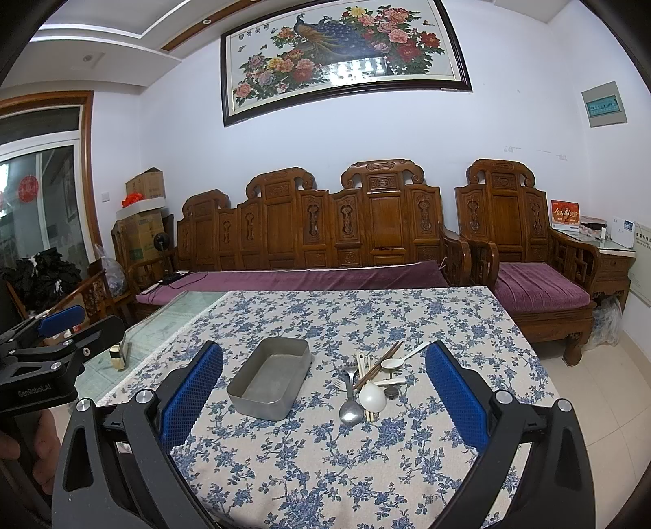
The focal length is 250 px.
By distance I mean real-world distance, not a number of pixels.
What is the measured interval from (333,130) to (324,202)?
49.5 centimetres

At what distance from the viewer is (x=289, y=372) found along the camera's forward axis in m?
0.537

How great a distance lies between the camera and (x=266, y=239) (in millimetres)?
1715

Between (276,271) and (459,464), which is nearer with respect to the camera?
(459,464)

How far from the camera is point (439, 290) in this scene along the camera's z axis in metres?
0.836

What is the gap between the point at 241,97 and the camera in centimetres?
148.8

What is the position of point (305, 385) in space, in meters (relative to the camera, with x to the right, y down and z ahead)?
(-0.039, 0.236, 0.497)

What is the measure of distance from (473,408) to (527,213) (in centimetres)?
172.5

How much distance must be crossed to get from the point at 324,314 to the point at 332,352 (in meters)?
0.203

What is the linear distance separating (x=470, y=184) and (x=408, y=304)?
3.433 feet

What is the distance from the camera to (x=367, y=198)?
1496 millimetres

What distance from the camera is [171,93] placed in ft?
5.248

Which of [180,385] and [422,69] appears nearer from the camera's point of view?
[180,385]

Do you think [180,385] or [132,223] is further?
[132,223]

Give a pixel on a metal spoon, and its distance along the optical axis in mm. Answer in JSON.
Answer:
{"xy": [350, 409], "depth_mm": 414}

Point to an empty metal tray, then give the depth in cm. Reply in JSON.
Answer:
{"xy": [270, 376], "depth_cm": 53.1}

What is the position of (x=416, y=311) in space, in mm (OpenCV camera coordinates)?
(282, 111, 725)

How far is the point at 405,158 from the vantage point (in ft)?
4.549

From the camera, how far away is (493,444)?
4.6 centimetres

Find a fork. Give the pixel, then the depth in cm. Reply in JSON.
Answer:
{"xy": [339, 383], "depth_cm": 49.1}
